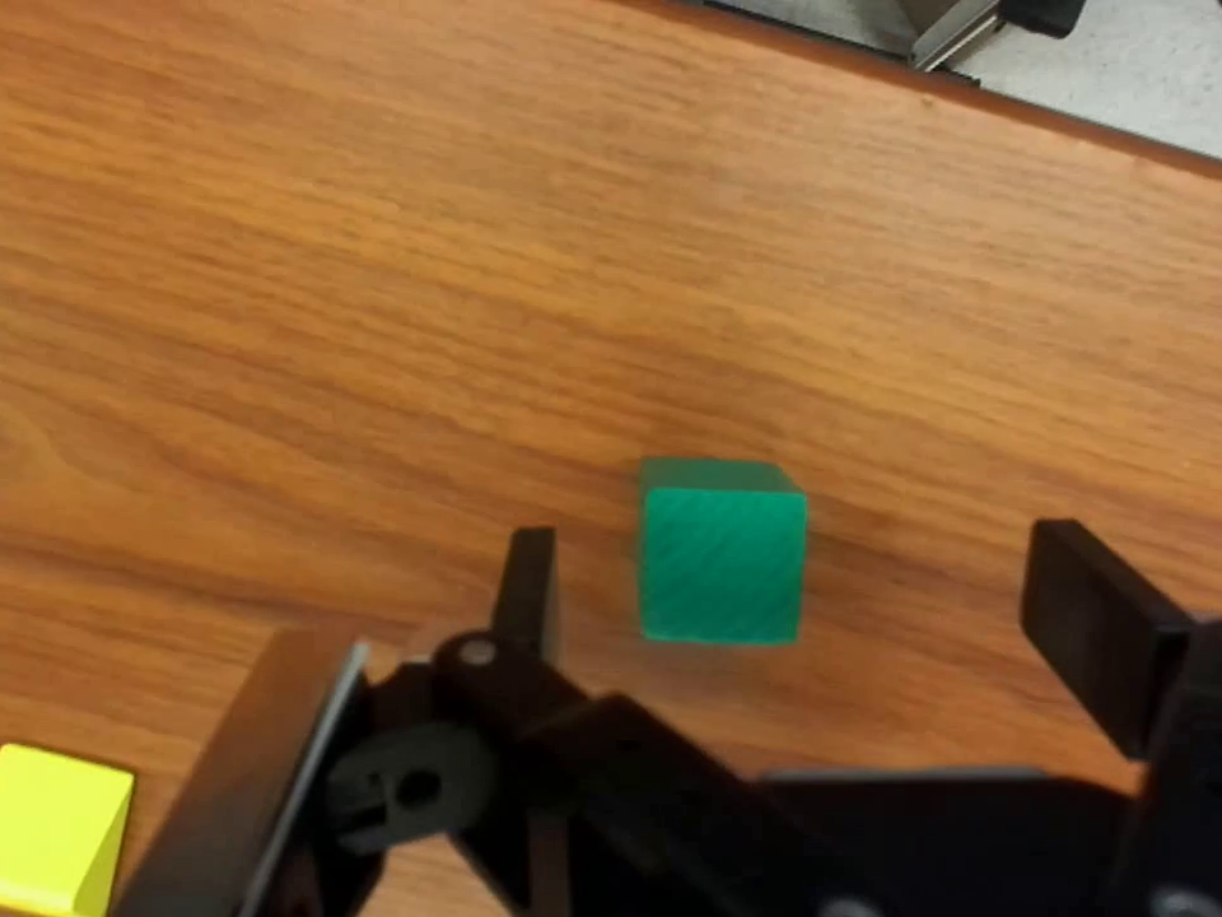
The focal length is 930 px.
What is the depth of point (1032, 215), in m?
0.193
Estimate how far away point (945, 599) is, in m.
0.209
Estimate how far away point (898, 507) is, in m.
0.205
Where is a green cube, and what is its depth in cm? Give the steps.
Pixel: (722, 507)
Endpoints: (639, 548), (803, 554)
Apparent size = √((803 − 639)² + (554 − 548)²) = 164 px
Actual size ≈ 3.0 cm
Depth = focal length × actual size ÷ apparent size = 930 × 3.0 ÷ 164 = 17.0 cm
